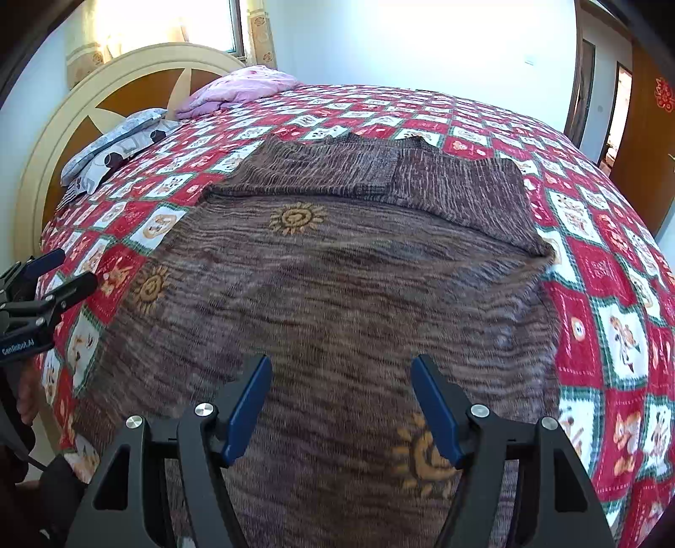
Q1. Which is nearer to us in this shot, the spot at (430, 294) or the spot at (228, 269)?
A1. spot at (430, 294)

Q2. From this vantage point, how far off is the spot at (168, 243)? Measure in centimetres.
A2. 23.5

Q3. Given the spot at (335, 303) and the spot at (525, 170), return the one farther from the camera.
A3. spot at (525, 170)

